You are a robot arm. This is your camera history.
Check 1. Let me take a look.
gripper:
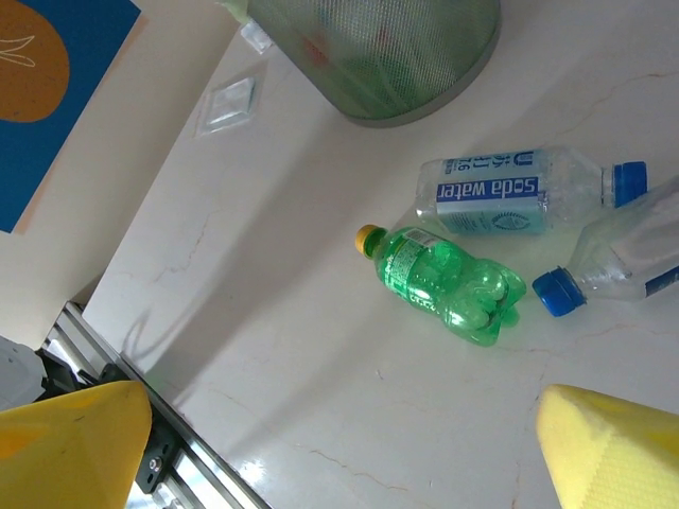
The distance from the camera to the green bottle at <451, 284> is 30.3 centimeters.
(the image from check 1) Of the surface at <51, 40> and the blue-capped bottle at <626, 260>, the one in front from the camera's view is the blue-capped bottle at <626, 260>.
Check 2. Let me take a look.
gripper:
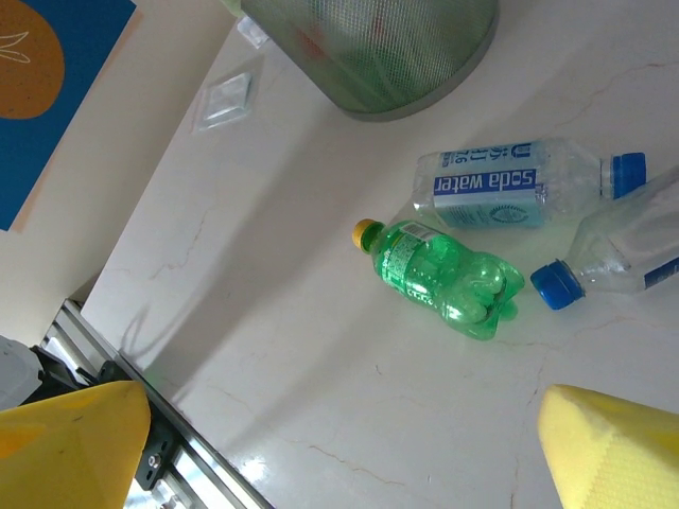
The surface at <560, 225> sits 32.8 centimeters from the camera.
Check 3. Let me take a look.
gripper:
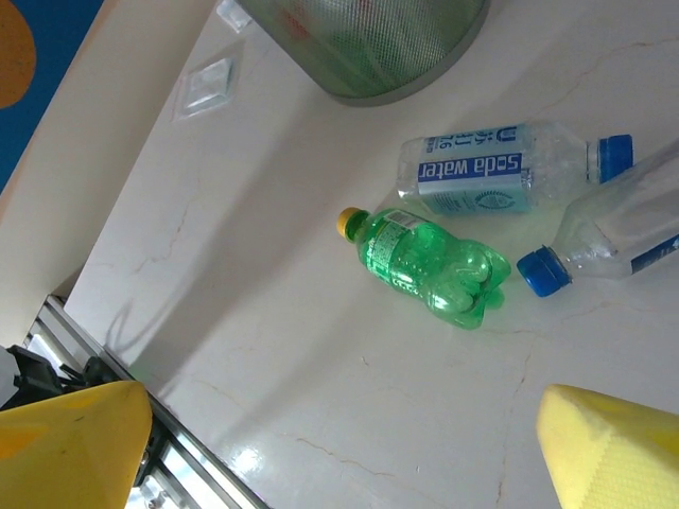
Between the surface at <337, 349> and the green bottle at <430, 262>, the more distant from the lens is the surface at <337, 349>.
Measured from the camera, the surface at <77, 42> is 63.5 centimeters away.
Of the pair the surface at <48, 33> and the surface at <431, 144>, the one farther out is the surface at <48, 33>.
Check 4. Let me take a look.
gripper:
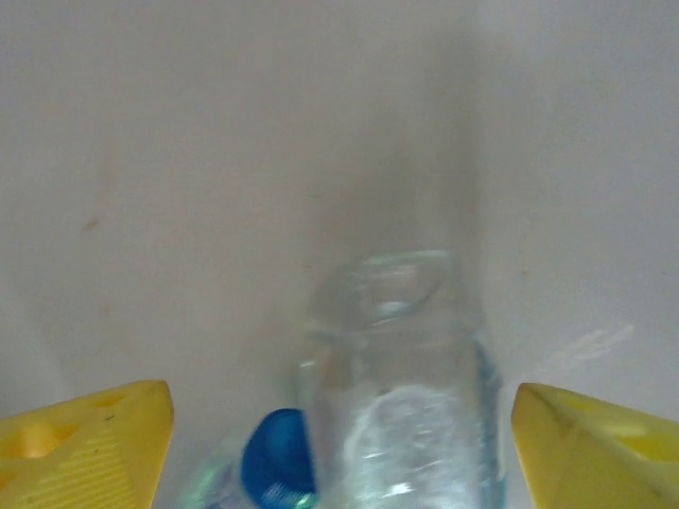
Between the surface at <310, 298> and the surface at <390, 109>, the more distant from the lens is the surface at <310, 298>.
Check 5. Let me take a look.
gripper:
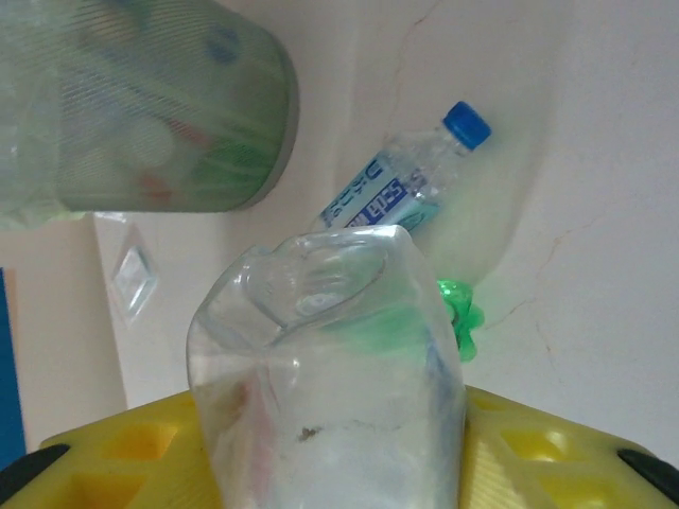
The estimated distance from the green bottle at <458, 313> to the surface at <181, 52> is 28.7 centimeters.
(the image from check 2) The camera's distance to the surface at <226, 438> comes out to 43.1 centimeters.
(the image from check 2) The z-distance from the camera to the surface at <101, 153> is 69.6 centimeters.
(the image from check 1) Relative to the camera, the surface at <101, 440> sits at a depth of 7.8 centimeters.
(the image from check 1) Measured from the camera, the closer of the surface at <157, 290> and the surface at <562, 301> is the surface at <562, 301>.
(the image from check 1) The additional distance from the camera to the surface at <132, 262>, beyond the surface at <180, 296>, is 9.9 centimeters.
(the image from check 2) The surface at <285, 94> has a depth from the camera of 58.6 centimeters.
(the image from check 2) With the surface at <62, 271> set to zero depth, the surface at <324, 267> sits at -26.5 centimeters.
